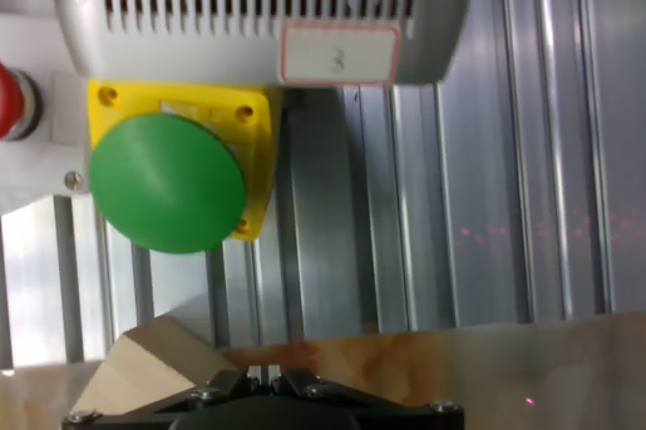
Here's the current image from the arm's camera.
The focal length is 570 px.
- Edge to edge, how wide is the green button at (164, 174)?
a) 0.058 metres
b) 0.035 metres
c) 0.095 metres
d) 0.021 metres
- a
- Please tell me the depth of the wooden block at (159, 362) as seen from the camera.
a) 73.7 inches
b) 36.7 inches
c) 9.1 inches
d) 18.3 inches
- c
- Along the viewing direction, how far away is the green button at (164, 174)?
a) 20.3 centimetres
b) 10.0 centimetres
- a
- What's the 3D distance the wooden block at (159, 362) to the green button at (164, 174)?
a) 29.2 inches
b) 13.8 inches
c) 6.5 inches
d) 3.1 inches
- d
